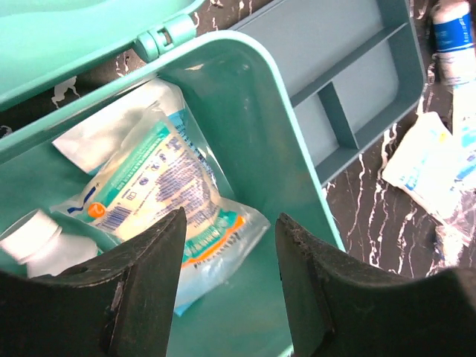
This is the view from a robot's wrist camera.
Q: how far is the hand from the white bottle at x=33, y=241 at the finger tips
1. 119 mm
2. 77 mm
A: 1. 119 mm
